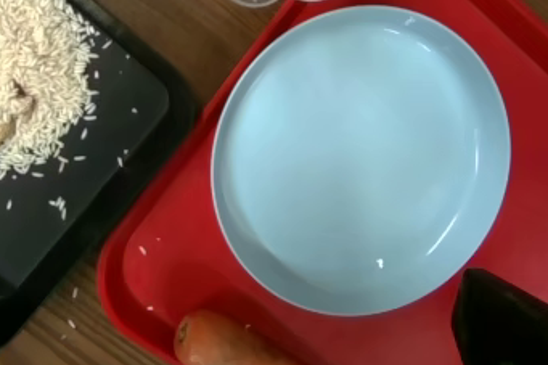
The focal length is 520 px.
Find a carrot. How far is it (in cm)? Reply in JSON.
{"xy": [220, 349], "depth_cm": 29.4}
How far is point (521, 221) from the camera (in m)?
0.348
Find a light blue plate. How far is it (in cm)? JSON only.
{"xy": [362, 155], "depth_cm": 32.5}
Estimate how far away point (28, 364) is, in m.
0.317
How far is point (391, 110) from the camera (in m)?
0.323
